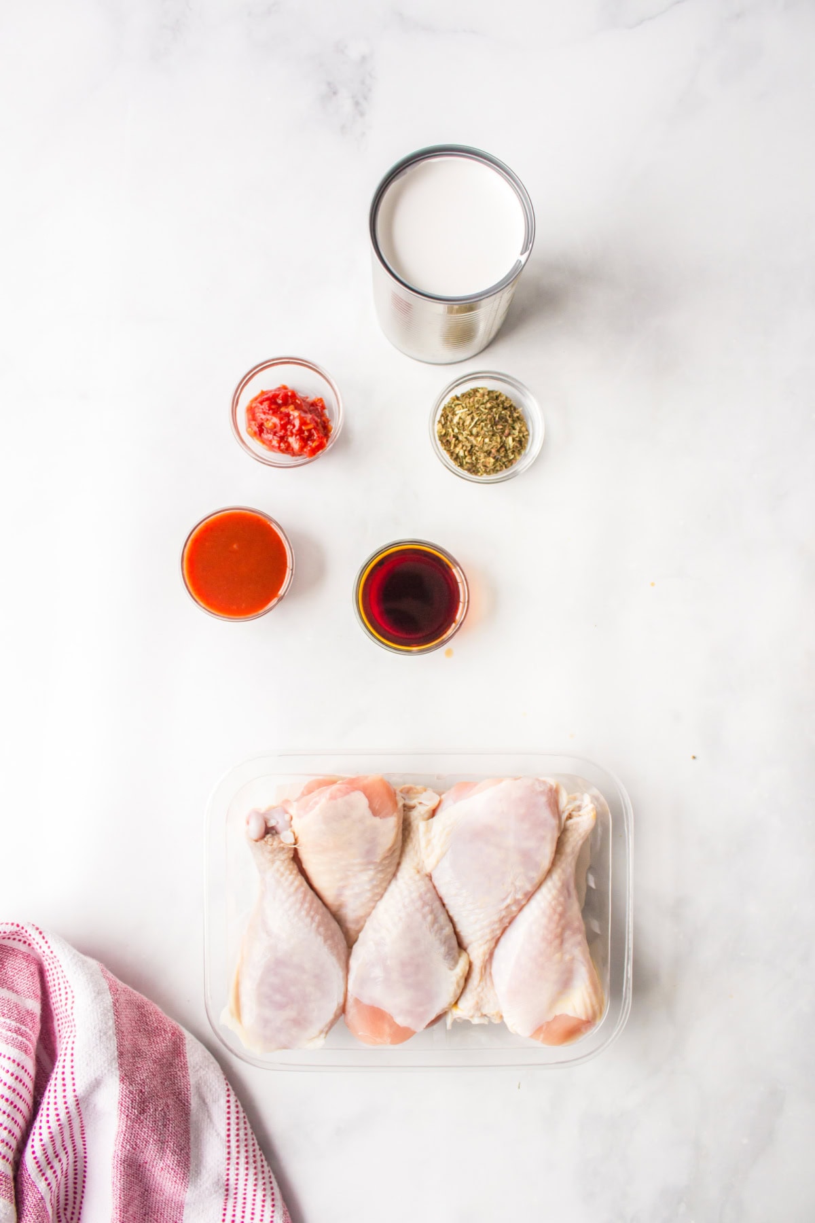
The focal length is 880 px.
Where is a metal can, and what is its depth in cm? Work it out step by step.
Location: (440, 313)
Edges: (430, 362), (464, 147)
Span in the image = √((464 − 430)² + (362 − 147)²) = 218 px
Physical span ≈ 10.1 cm
Distance = focal length × physical span ÷ span in the image = 880 × 10.1 ÷ 218 = 40.8 cm
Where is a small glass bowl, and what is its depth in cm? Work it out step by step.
Location: (422, 548)
Edges: (400, 653), (422, 539)
Span in the image = √((422 − 400)² + (653 − 539)²) = 116 px
Physical span ≈ 5.8 cm
Distance = focal length × physical span ÷ span in the image = 880 × 5.8 ÷ 116 = 44.0 cm
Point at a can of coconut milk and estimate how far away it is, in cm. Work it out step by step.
Location: (447, 250)
Edges: (430, 362), (462, 145)
Span in the image = √((462 − 430)² + (362 − 145)²) = 219 px
Physical span ≈ 9.7 cm
Distance = focal length × physical span ÷ span in the image = 880 × 9.7 ÷ 219 = 39.0 cm
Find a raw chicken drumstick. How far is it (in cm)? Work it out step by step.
Location: (405, 947)
Edges: (392, 1042), (424, 788)
Span in the image = √((424 − 392)² + (1042 − 788)²) = 256 px
Physical span ≈ 12.1 cm
Distance = focal length × physical span ÷ span in the image = 880 × 12.1 ÷ 256 = 41.6 cm
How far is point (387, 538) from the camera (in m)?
0.463
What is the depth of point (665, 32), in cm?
47.0
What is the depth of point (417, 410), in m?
0.466
